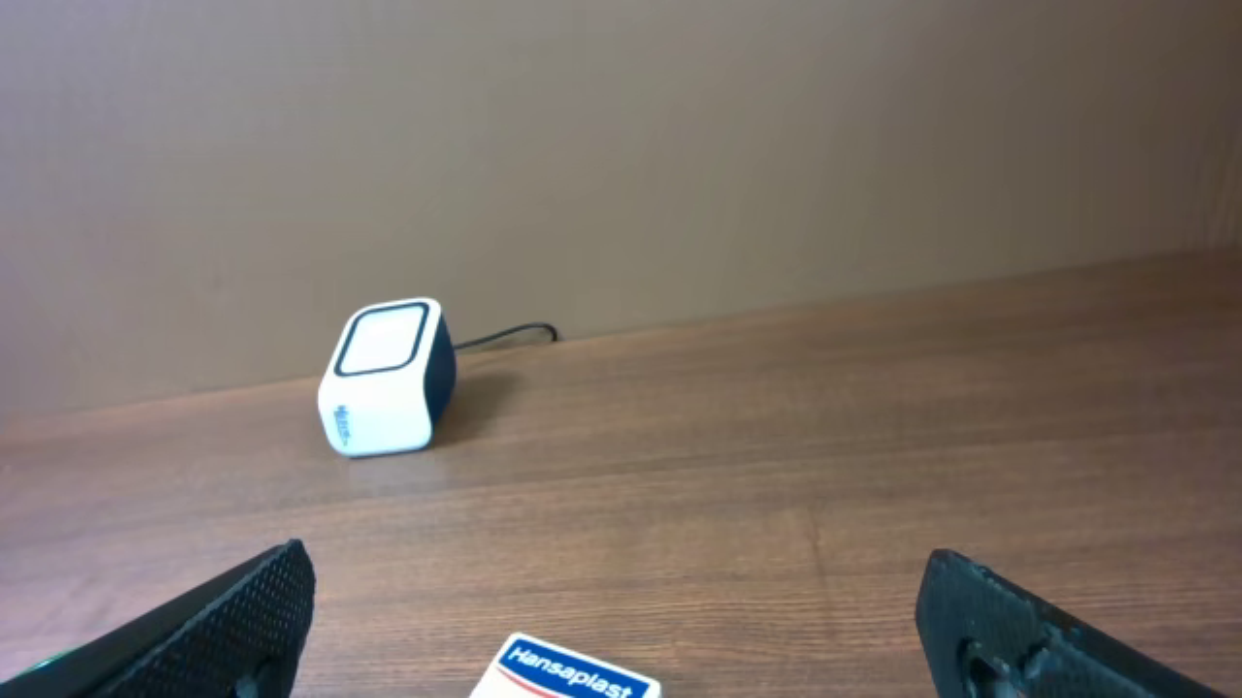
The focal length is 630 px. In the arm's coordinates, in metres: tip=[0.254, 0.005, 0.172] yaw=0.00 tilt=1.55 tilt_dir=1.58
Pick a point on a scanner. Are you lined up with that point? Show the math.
Scanner: at (385, 379)
Spot straight below the gripper: below the image
Error right in the image: about -0.208 m
Error up in the image: about 0.357 m
Image right, in the arm's axes = (cos(yaw), sin(yaw)) = (cos(0.00), sin(0.00)) = (1.000, 0.000)
Image up, in the arm's axes = (-sin(yaw), cos(yaw)) = (0.000, 1.000)
Move = error right * image right + error up * image up = -0.208 * (1.000, 0.000) + 0.357 * (0.000, 1.000) = (-0.208, 0.357) m
New position = tip + move = (0.254, 0.005) + (-0.208, 0.357) = (0.046, 0.362) m
Distance to move = sqrt((-0.208)^2 + 0.357^2) = 0.413 m
Lined up (within 0.02 m)? 0.413 >= 0.02, so no
